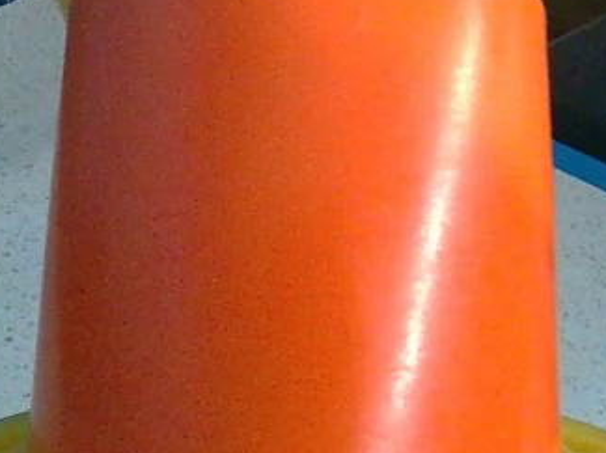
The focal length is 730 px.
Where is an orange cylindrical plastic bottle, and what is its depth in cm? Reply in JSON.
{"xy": [295, 412], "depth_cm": 5.3}
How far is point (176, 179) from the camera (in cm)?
5.7
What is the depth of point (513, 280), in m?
0.06
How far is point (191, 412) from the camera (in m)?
0.05
